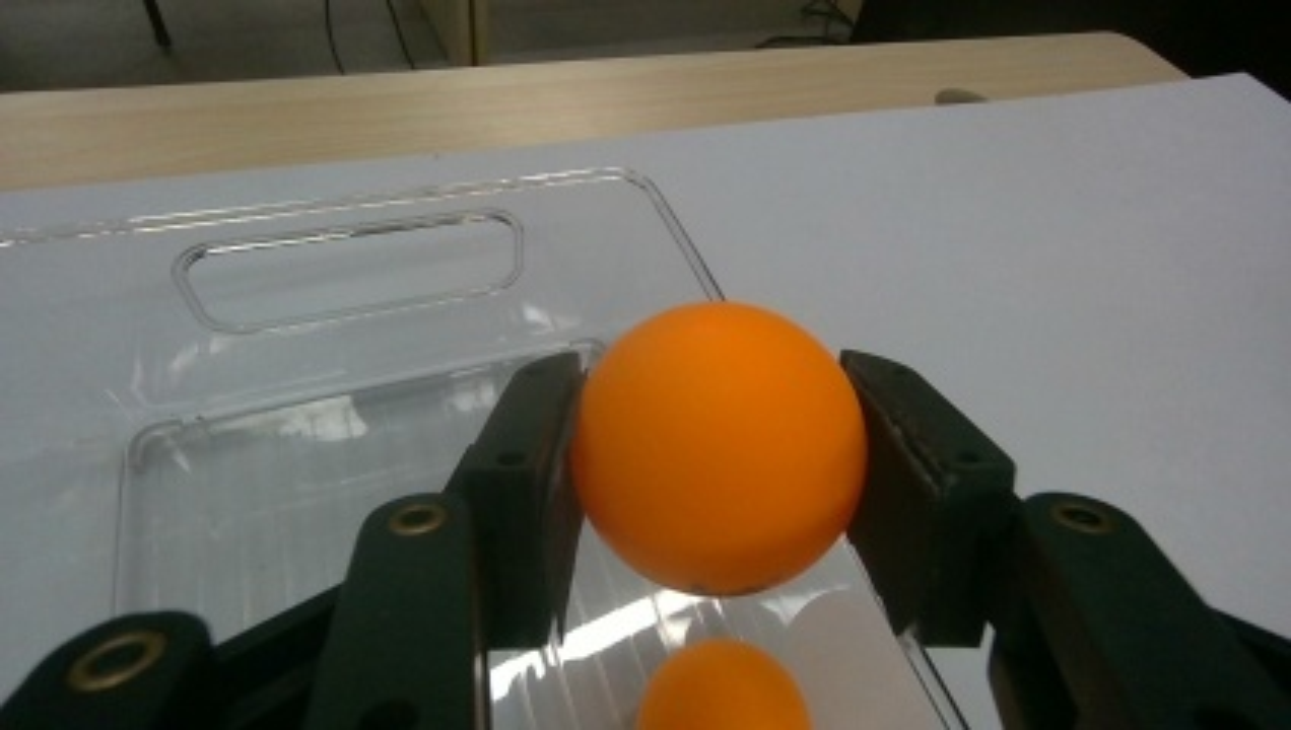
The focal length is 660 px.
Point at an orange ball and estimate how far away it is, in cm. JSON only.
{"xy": [720, 436], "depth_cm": 6.9}
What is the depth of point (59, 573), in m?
0.175
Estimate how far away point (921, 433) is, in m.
0.068
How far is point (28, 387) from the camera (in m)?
0.201
